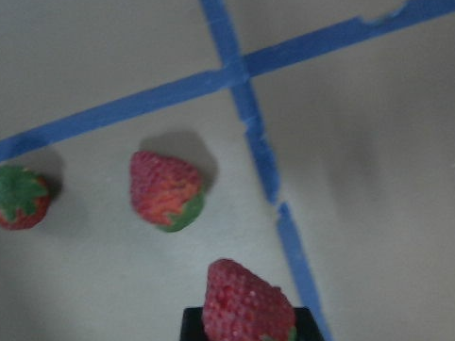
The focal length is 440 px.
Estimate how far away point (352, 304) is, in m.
0.211
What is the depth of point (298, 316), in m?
0.147
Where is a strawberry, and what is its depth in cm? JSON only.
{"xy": [248, 319], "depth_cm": 12.6}
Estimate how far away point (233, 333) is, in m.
0.126
